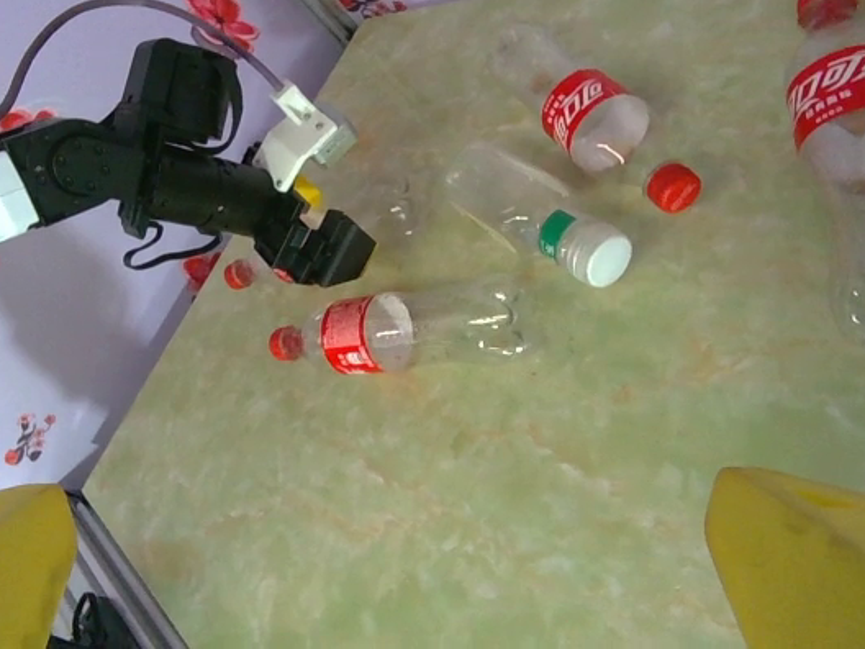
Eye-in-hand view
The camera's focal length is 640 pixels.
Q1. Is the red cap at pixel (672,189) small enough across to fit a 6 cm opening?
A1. yes

